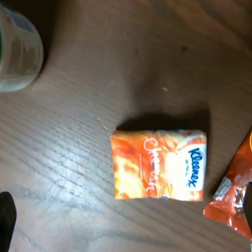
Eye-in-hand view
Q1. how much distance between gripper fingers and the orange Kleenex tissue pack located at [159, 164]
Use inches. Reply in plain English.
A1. The orange Kleenex tissue pack located at [159, 164] is 3.1 inches away.

